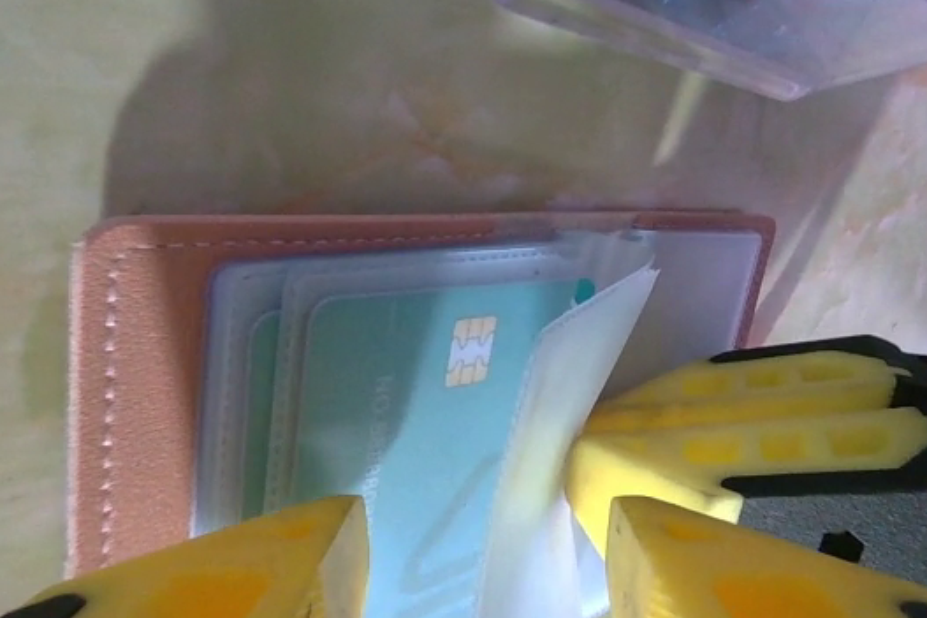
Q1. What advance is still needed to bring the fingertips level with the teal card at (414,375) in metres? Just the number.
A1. 0.011

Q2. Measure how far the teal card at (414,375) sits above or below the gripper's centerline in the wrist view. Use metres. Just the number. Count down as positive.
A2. -0.010

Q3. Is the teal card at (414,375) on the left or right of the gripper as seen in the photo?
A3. left

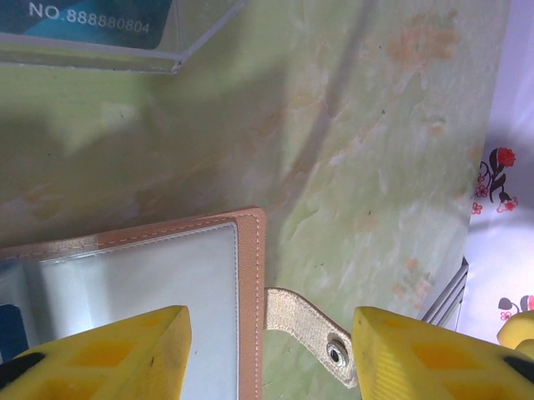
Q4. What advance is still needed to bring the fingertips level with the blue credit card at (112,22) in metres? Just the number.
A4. 0.022

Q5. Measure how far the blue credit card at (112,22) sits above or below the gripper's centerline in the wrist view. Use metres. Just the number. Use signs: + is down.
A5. -0.072

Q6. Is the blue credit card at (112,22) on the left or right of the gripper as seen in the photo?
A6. left

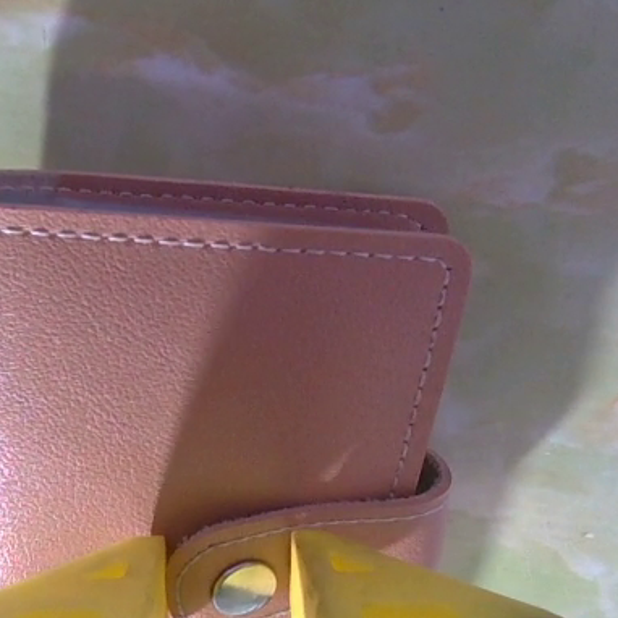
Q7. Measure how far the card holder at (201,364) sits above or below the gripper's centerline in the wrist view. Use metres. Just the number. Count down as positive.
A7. -0.032

